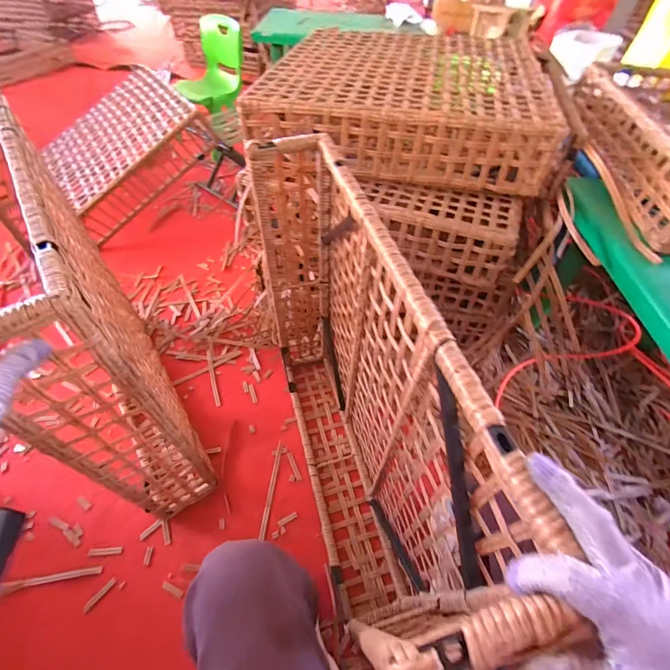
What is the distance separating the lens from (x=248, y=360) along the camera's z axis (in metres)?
1.038

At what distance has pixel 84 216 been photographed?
48.47 inches

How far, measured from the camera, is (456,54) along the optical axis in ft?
2.955

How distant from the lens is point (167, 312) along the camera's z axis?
3.746 ft

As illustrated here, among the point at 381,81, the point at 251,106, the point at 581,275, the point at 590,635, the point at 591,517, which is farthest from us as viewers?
the point at 581,275

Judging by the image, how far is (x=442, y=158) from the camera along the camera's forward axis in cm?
70.4

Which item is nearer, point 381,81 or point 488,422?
point 488,422

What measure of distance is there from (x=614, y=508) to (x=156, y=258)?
1.546m

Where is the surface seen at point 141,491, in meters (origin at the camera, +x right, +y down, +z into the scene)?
(-0.351, 0.283, 0.633)

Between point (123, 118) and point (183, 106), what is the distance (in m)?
0.309

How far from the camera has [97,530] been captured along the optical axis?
2.469 ft

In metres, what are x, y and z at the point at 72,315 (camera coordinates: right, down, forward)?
(-0.249, -0.019, 0.332)

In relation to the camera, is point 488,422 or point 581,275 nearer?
point 488,422

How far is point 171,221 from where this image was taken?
4.782 feet

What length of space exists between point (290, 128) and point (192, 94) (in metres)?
1.529

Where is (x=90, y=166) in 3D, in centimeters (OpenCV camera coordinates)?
(-91.1, -62.8, 130.4)

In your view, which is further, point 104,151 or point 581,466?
point 104,151

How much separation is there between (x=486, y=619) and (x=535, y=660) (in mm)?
27

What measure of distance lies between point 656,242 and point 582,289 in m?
0.739

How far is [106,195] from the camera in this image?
1.203 meters

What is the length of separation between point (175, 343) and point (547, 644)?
1.083 m

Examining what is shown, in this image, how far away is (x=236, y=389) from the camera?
38.51 inches

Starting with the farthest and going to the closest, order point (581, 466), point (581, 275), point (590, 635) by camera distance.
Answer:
point (581, 275), point (581, 466), point (590, 635)
